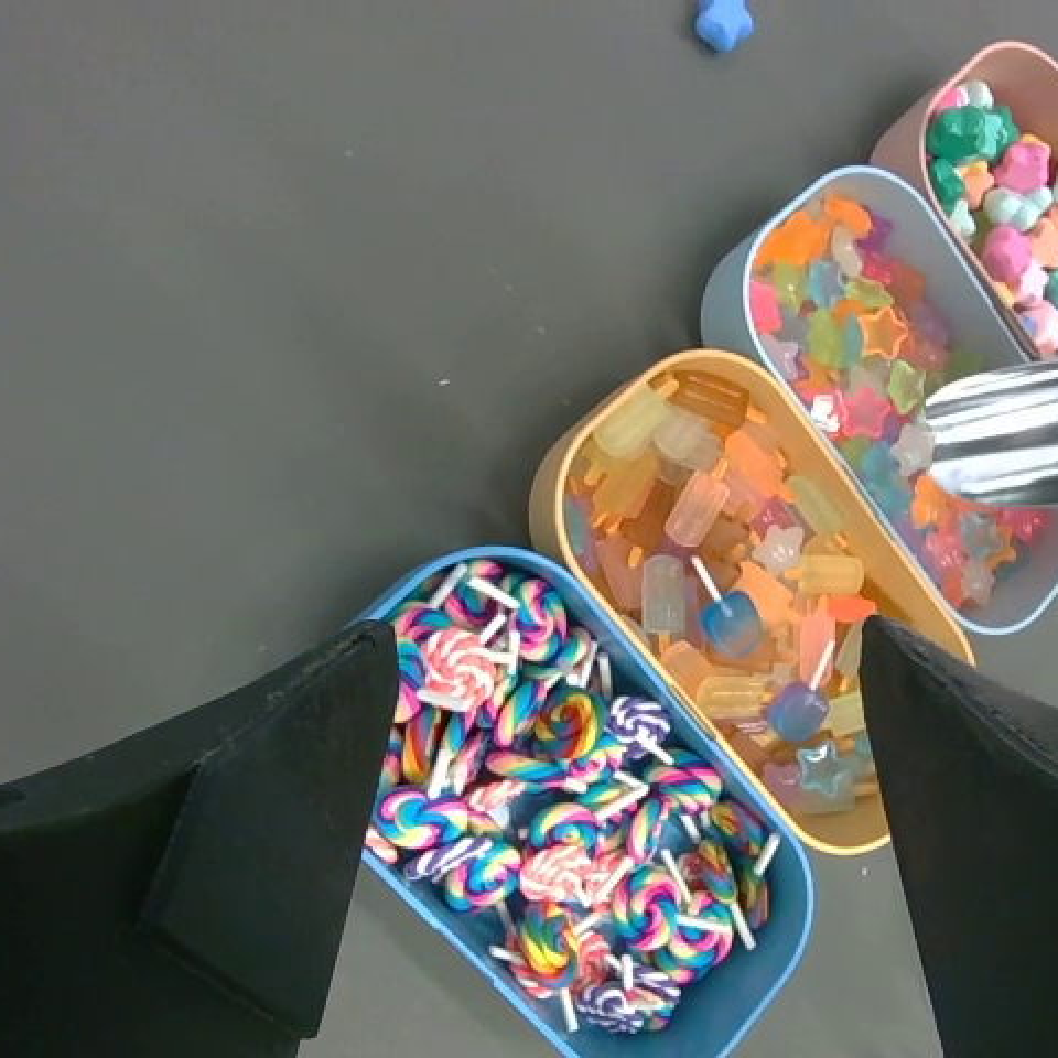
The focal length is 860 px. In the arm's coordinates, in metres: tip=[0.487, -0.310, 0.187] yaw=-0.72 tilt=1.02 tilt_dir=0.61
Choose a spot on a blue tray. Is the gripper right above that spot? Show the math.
Blue tray: pixel (724, 1003)
Where the gripper would land: (481, 631)
Offset right in the picture ≈ 0.091 m
Offset up in the picture ≈ -0.131 m
Picture right, in the arm's axes = (cos(yaw), sin(yaw)) = (cos(-0.72), sin(-0.72)) = (0.752, -0.659)
Picture up, in the arm's axes = (-sin(yaw), cos(yaw)) = (0.659, 0.752)
Move = offset right × picture right + offset up × picture up = 0.091 × (0.752, -0.659) + (-0.131) × (0.659, 0.752) = (-0.018, -0.158) m
Goal = tip + move = (0.487, -0.310) + (-0.018, -0.158) = (0.469, -0.468) m
Length of the move = √((-0.018)² + (-0.158)²) = 0.159 m
Lined up (within 0.02 m)? 0.159 ≥ 0.02, so no
